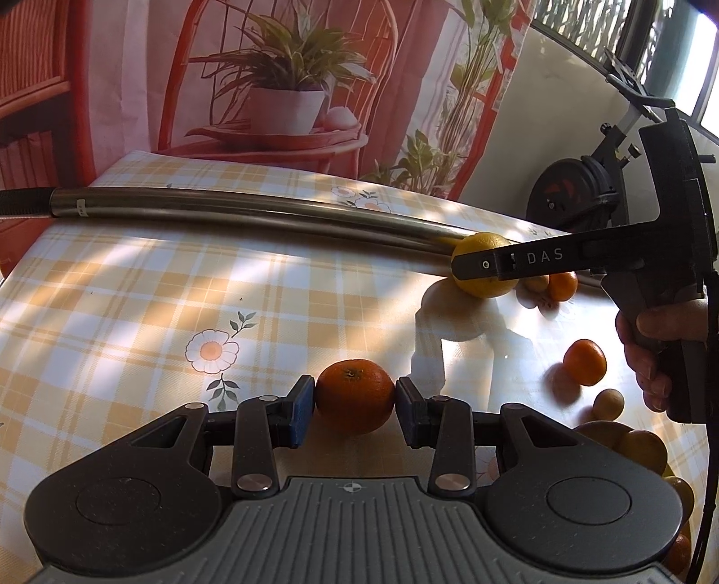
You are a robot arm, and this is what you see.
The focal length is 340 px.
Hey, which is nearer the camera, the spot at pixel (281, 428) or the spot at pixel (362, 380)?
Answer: spot at pixel (281, 428)
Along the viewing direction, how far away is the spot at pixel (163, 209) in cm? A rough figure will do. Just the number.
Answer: 23
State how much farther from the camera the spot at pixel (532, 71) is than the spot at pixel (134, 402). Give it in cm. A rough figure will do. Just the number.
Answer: 83
